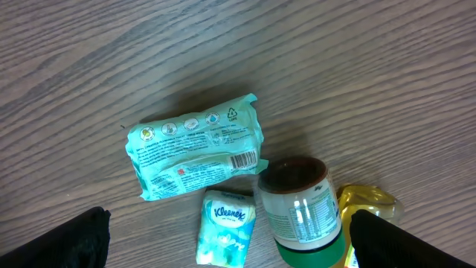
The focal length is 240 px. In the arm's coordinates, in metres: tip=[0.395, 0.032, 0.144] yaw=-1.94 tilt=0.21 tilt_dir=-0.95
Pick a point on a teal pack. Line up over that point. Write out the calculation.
Teal pack: pixel (195, 155)
Where the gripper would land: (220, 136)
Offset right in the image ≈ -0.022 m
Offset up in the image ≈ -0.017 m
Image right, in the arm's axes = (cos(yaw), sin(yaw)) = (cos(-1.94), sin(-1.94)) = (-0.361, -0.933)
Image up, in the arm's axes = (-sin(yaw), cos(yaw)) = (0.933, -0.361)
Move = offset right × image right + offset up × image up = -0.022 × (-0.361, -0.933) + (-0.017) × (0.933, -0.361) = (-0.008, 0.027) m
New position = tip + move = (0.395, 0.032) + (-0.008, 0.027) = (0.387, 0.059) m
Distance to move = √((-0.008)² + 0.027²) = 0.028 m
Already lined up (within 0.02 m)? 0.028 ≥ 0.02, so no
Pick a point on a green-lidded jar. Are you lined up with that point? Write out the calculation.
Green-lidded jar: pixel (299, 212)
Where the gripper would land: (220, 136)
Offset right in the image ≈ 0.061 m
Offset up in the image ≈ -0.053 m
Image right, in the arm's axes = (cos(yaw), sin(yaw)) = (cos(-1.94), sin(-1.94)) = (-0.361, -0.933)
Image up, in the arm's axes = (-sin(yaw), cos(yaw)) = (0.933, -0.361)
Move = offset right × image right + offset up × image up = 0.061 × (-0.361, -0.933) + (-0.053) × (0.933, -0.361) = (-0.071, -0.038) m
New position = tip + move = (0.395, 0.032) + (-0.071, -0.038) = (0.324, -0.006) m
Distance to move = √((-0.071)² + (-0.038)²) = 0.081 m
Lined up (within 0.02 m)? 0.081 ≥ 0.02, so no
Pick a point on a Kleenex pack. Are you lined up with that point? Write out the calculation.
Kleenex pack: pixel (227, 226)
Where the gripper would land: (220, 136)
Offset right in the image ≈ 0.005 m
Offset up in the image ≈ -0.089 m
Image right, in the arm's axes = (cos(yaw), sin(yaw)) = (cos(-1.94), sin(-1.94)) = (-0.361, -0.933)
Image up, in the arm's axes = (-sin(yaw), cos(yaw)) = (0.933, -0.361)
Move = offset right × image right + offset up × image up = 0.005 × (-0.361, -0.933) + (-0.089) × (0.933, -0.361) = (-0.085, 0.027) m
New position = tip + move = (0.395, 0.032) + (-0.085, 0.027) = (0.310, 0.059) m
Distance to move = √((-0.085)² + 0.027²) = 0.089 m
Lined up (within 0.02 m)? 0.089 ≥ 0.02, so no
